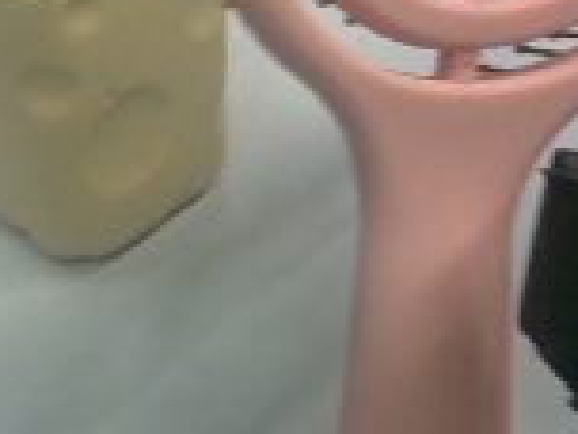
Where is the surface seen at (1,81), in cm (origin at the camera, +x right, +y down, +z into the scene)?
(-8.3, -3.9, 22.7)

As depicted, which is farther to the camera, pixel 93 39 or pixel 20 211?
pixel 20 211

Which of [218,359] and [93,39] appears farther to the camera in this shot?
[218,359]

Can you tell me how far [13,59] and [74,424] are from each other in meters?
0.11

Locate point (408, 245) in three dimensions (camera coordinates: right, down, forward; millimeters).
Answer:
(13, 3, 103)

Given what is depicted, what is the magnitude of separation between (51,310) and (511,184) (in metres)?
0.20

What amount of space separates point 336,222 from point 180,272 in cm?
5.9

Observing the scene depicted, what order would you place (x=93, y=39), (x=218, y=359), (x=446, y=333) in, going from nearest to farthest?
1. (x=446, y=333)
2. (x=93, y=39)
3. (x=218, y=359)

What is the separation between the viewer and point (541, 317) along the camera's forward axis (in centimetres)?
9.9

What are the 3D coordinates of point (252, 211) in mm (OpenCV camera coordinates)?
(-14, -2, 304)

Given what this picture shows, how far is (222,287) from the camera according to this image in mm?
278

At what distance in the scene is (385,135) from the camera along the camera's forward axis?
9.7 centimetres

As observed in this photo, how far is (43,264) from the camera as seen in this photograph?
28.1cm

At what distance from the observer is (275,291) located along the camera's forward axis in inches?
10.98

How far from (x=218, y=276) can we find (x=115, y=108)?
0.07m

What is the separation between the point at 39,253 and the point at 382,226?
0.21 meters

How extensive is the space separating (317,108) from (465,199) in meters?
0.25

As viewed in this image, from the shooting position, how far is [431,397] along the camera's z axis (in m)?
0.11

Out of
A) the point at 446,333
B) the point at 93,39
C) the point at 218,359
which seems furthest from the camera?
the point at 218,359

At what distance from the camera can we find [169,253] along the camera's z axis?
28.8 centimetres

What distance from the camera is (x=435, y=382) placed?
0.11 metres

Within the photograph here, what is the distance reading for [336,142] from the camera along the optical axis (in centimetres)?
33.4
